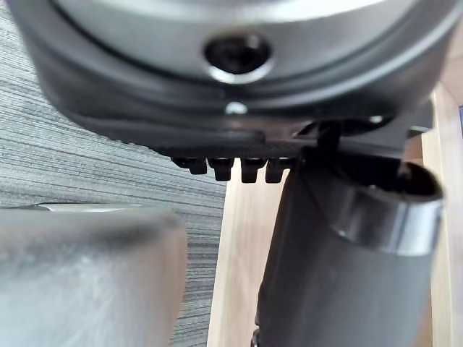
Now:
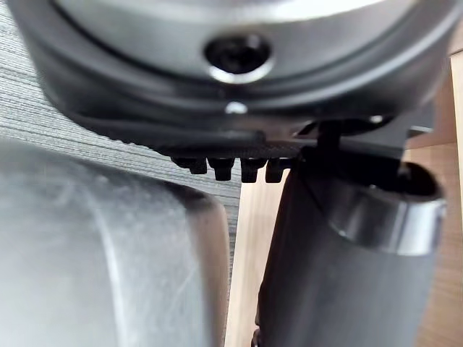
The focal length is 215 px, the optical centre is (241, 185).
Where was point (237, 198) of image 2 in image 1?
[221, 208]
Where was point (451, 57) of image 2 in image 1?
hidden
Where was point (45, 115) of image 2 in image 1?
[23, 123]
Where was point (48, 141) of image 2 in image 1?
[24, 150]
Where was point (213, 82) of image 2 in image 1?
on the gripper
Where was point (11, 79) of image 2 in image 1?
out of view
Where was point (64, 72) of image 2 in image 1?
on the gripper
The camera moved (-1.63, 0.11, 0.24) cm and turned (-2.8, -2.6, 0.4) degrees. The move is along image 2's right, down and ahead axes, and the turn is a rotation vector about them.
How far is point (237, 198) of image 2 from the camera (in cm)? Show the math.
In image 1: (221, 208)
Lens distortion: small
Corrected for the turn = (221, 208) rotated by (2.8, 2.6, -0.4) degrees = (231, 197)
Disparity in x = 231 - 237 = -6 px, too small to triangulate
Depth by eye ≈ 61.2 cm
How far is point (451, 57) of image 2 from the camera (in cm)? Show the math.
In image 1: hidden, so can't triangulate
Depth by eye ≈ 24.6 cm
